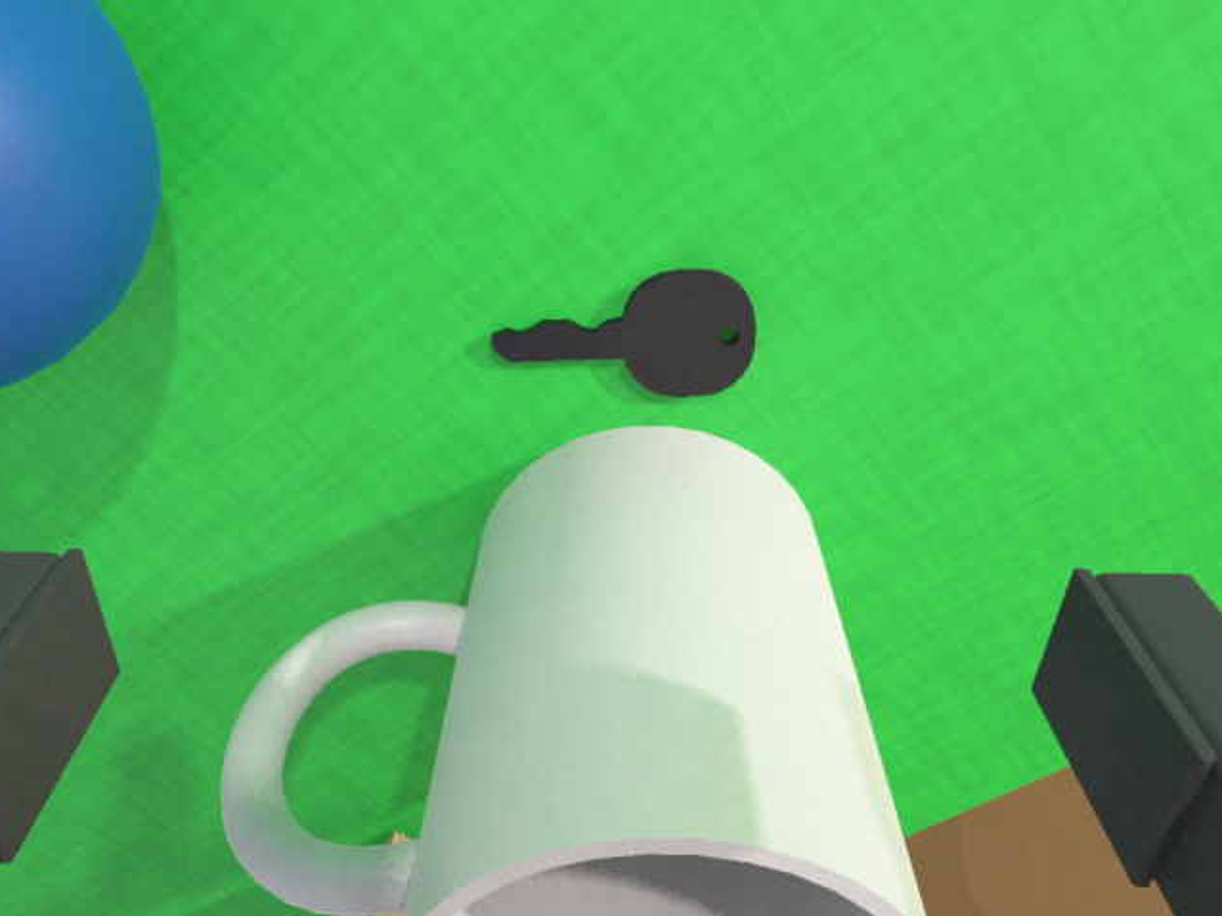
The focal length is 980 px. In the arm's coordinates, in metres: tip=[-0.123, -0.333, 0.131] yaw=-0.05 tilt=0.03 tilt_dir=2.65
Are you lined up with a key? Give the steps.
Key: at (656, 335)
Going straight down, the gripper lands at: (595, 288)
Error right in the image ~ 0.012 m
Error up in the image ~ -0.007 m
Image right, in the arm's axes = (cos(yaw), sin(yaw)) = (cos(-0.05), sin(-0.05)) = (0.999, -0.050)
Image up, in the arm's axes = (-sin(yaw), cos(yaw)) = (0.050, 0.999)
Move = error right * image right + error up * image up = 0.012 * (0.999, -0.050) + (-0.007) * (0.050, 0.999) = (0.012, -0.008) m
New position = tip + move = (-0.123, -0.333) + (0.012, -0.008) = (-0.111, -0.341) m
Distance to move = sqrt(0.012**2 + (-0.008)**2) = 0.014 m
Lined up (within 0.02 m)? 0.014 < 0.02, so yes
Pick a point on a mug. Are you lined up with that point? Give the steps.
Mug: at (609, 712)
Going straight down, the gripper lands at: (595, 288)
Error right in the image ~ 0.005 m
Error up in the image ~ -0.031 m
Image right, in the arm's axes = (cos(yaw), sin(yaw)) = (cos(-0.05), sin(-0.05)) = (0.999, -0.050)
Image up, in the arm's axes = (-sin(yaw), cos(yaw)) = (0.050, 0.999)
Move = error right * image right + error up * image up = 0.005 * (0.999, -0.050) + (-0.031) * (0.050, 0.999) = (0.003, -0.031) m
New position = tip + move = (-0.123, -0.333) + (0.003, -0.031) = (-0.120, -0.364) m
Distance to move = sqrt(0.003**2 + (-0.031)**2) = 0.031 m
Lined up (within 0.02 m)? 0.031 >= 0.02, so no
